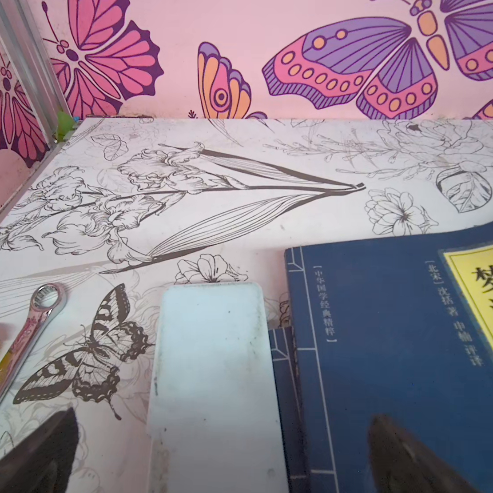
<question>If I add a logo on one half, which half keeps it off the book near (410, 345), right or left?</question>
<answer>left</answer>
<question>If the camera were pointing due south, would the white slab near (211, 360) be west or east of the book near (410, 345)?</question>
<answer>east</answer>
